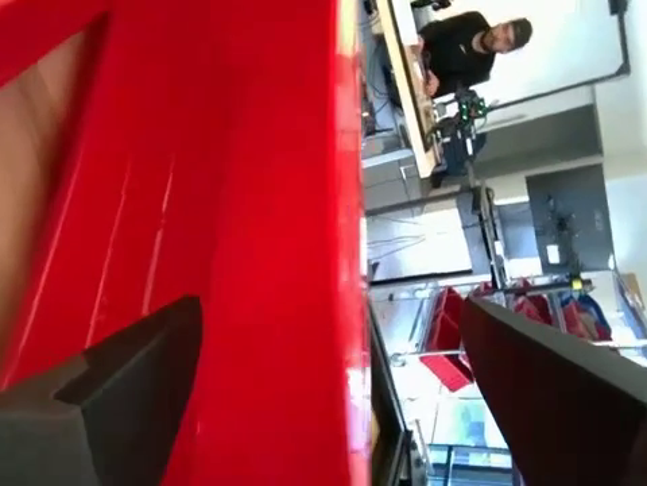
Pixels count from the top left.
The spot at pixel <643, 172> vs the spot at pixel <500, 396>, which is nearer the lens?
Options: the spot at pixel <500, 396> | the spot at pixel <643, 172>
the spot at pixel <500, 396>
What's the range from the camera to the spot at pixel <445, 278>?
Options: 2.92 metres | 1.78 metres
2.92 metres
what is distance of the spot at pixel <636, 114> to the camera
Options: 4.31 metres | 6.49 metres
4.31 metres
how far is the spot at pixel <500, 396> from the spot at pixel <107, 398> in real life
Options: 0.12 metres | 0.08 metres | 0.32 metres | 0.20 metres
0.08 metres
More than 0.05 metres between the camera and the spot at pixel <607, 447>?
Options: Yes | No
Yes
